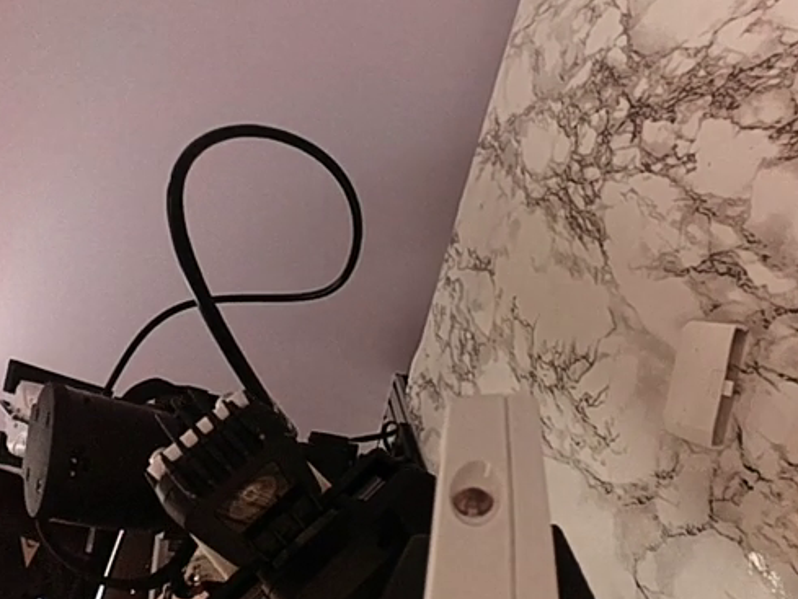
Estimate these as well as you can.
Q1. How far is the small white battery cover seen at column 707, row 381 laterally from where the fingertips are?
A1. Right: 103 mm

